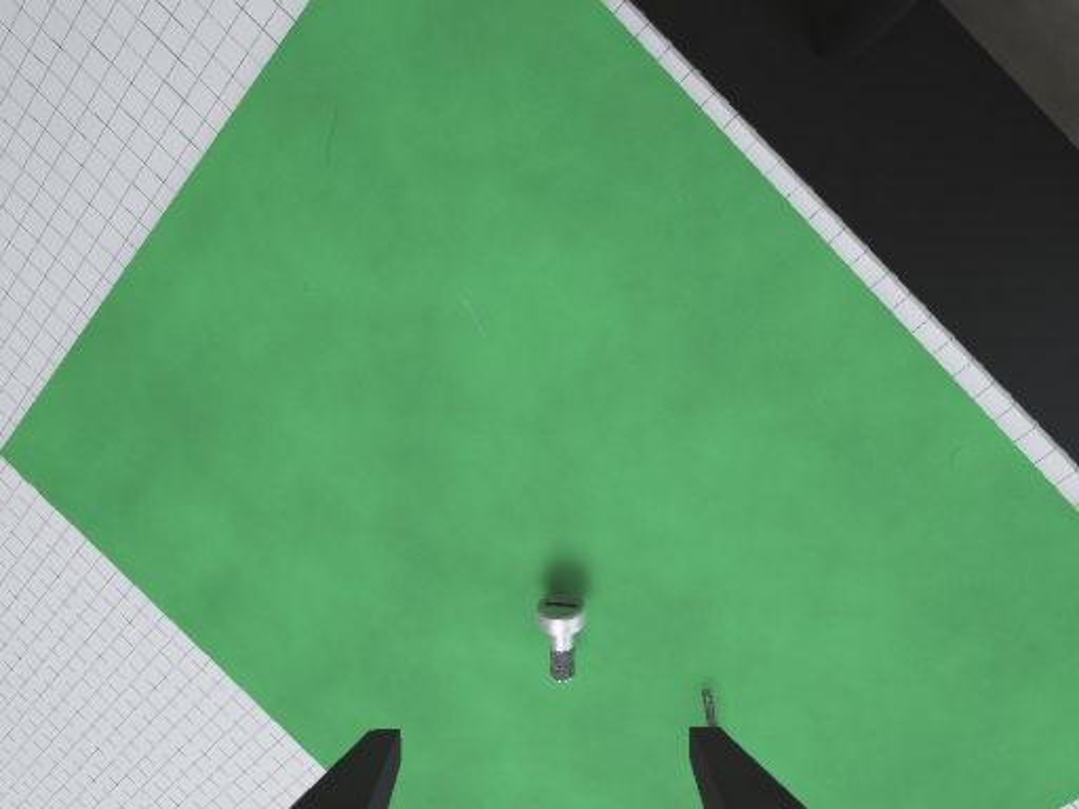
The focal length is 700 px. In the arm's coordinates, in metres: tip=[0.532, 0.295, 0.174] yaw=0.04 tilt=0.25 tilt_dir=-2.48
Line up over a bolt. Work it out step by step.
Bolt: at (561, 626)
Going straight down, the gripper lands at: (618, 476)
Gap right in the image ≈ -0.018 m
Gap up in the image ≈ -0.054 m
Image right, in the arm's axes = (cos(yaw), sin(yaw)) = (cos(0.04), sin(0.04)) = (0.999, 0.040)
Image up, in the arm's axes = (-sin(yaw), cos(yaw)) = (-0.040, 0.999)
Move = gap right × image right + gap up × image up = -0.018 × (0.999, 0.040) + (-0.054) × (-0.040, 0.999) = (-0.016, -0.055) m
Target = tip + move = (0.532, 0.295) + (-0.016, -0.055) = (0.516, 0.240) m
Distance to move = √((-0.016)² + (-0.055)²) = 0.057 m
Lined up before moving (within 0.02 m)? 0.057 ≥ 0.02, so no
